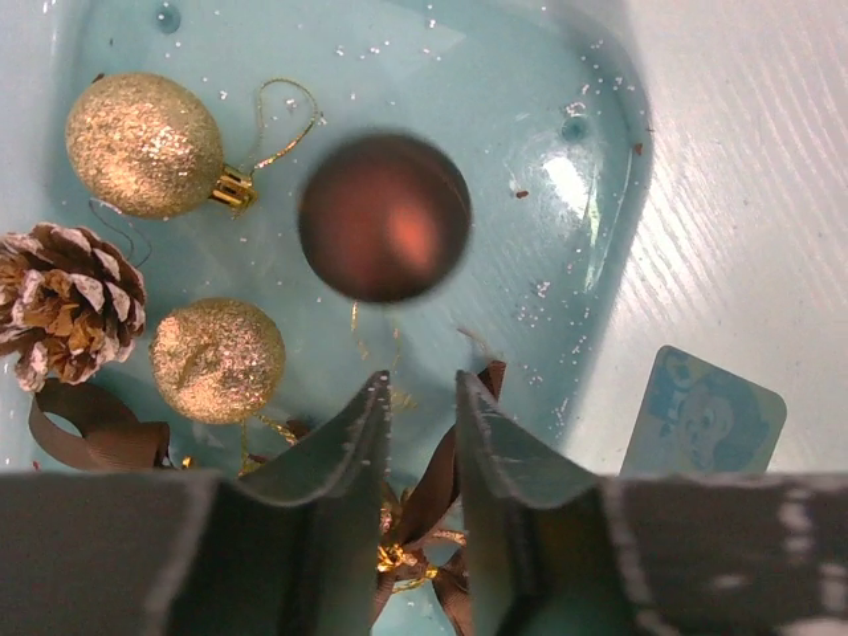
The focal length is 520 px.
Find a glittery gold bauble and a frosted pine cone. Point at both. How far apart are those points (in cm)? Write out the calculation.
Glittery gold bauble: pixel (216, 351), depth ≈ 14.4 cm
Frosted pine cone: pixel (72, 294), depth ≈ 13.4 cm
Difference in the image plane ≈ 3.7 cm
Depth difference = 14.4 - 13.4 = 1.0 cm
Straight-line distance = sqrt(difference in the image plane^2 + depth difference^2) = sqrt(3.7^2 + 1.0^2) = 3.8 cm
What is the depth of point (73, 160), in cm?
13.2
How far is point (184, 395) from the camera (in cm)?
14.4
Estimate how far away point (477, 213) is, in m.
0.171
